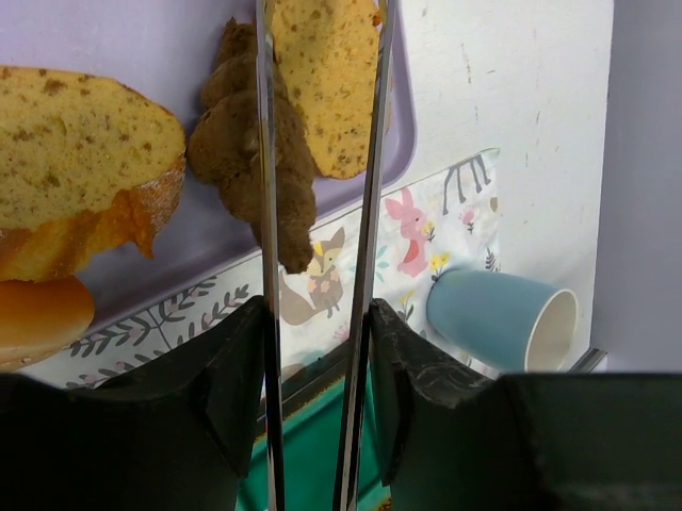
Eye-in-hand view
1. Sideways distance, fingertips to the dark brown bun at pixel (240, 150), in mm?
left 36 millimetres
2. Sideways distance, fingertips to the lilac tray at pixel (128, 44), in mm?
left 90 millimetres
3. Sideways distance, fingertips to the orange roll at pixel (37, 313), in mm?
left 108 millimetres
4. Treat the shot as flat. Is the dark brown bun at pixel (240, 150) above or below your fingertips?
above
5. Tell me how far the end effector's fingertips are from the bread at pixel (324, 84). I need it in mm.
144 millimetres
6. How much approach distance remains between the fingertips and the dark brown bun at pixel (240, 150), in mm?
71 millimetres
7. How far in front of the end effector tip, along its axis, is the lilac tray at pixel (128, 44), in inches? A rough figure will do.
5 inches
